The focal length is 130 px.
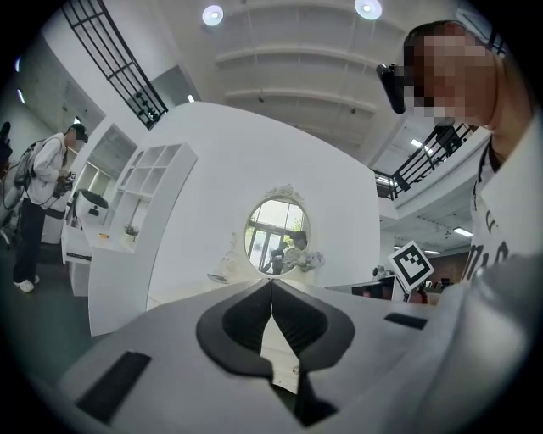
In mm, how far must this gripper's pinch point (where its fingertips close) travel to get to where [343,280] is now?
913

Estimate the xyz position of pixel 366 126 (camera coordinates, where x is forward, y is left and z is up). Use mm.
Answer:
(3488, -3494, 3274)

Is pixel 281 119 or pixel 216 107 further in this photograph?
pixel 281 119

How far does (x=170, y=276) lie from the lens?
2.897ft

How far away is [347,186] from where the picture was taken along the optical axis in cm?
100.9

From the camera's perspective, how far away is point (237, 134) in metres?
1.36

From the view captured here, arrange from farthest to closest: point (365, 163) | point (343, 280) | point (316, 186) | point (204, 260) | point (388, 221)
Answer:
point (365, 163), point (388, 221), point (316, 186), point (204, 260), point (343, 280)

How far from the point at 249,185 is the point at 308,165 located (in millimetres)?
569

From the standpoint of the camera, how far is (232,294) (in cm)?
7.5

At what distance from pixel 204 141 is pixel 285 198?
132.0 centimetres

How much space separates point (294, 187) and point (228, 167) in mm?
695

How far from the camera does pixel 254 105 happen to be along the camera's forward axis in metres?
4.00

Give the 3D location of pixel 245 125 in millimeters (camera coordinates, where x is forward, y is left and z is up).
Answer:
(1406, 315, 1134)

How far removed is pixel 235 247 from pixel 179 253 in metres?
0.57

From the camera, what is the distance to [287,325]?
0.08m

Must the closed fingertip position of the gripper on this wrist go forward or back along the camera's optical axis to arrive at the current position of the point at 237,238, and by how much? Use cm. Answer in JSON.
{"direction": "forward", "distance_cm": 74.9}

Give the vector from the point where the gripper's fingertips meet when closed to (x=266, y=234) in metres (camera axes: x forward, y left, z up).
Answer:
(0.794, 0.036, -0.080)

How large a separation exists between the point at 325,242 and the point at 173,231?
1.30m

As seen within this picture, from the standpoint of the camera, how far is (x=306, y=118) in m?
4.04

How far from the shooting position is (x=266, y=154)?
1194 millimetres

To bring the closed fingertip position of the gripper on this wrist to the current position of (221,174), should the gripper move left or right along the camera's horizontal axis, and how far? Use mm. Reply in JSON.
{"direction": "left", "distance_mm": 481}

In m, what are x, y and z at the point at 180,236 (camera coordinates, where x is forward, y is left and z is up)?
(0.998, 0.805, -0.182)

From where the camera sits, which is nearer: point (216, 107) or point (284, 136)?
point (284, 136)

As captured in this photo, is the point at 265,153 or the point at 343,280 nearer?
the point at 343,280

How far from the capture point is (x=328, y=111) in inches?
140.29

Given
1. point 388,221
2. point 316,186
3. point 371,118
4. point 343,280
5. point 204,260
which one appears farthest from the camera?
point 371,118

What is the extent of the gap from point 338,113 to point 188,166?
5.05 metres
